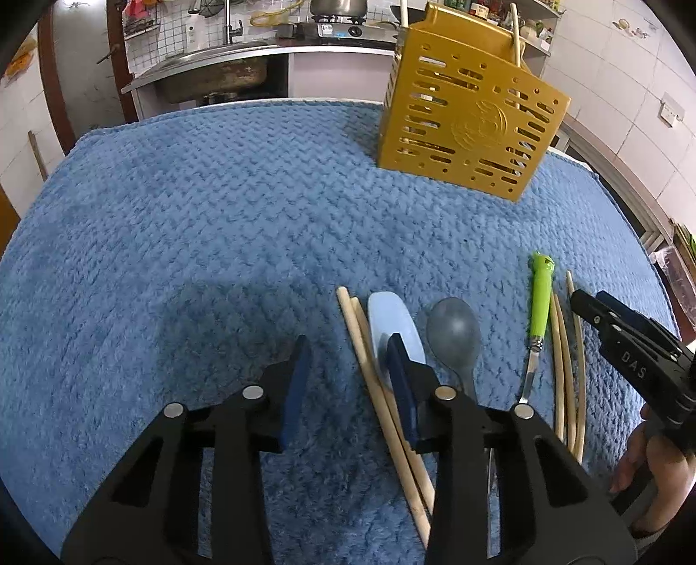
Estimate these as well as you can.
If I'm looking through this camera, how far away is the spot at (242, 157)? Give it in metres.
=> 0.216 m
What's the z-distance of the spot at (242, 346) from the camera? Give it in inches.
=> 5.0 in
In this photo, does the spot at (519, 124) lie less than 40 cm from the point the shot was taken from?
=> Yes
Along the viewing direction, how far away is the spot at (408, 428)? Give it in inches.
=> 2.7 in
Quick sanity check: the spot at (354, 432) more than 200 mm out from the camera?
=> No
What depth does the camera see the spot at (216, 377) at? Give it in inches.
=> 4.5 in
